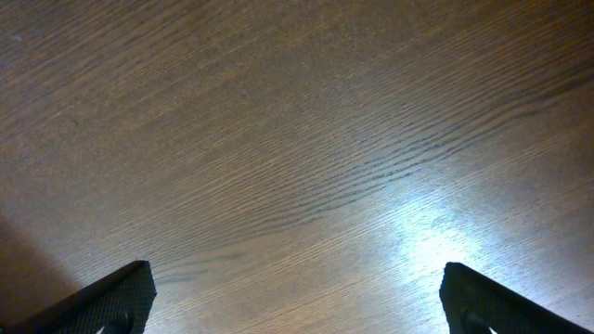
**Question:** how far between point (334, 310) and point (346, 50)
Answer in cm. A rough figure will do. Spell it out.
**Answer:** twenty-three centimetres

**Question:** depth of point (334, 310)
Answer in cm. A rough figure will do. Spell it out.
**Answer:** twenty-nine centimetres

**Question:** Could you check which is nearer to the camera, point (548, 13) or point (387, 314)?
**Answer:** point (548, 13)

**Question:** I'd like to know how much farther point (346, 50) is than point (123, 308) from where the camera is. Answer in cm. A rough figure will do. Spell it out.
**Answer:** fourteen centimetres

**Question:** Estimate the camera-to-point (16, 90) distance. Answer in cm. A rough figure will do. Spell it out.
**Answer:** twenty-two centimetres

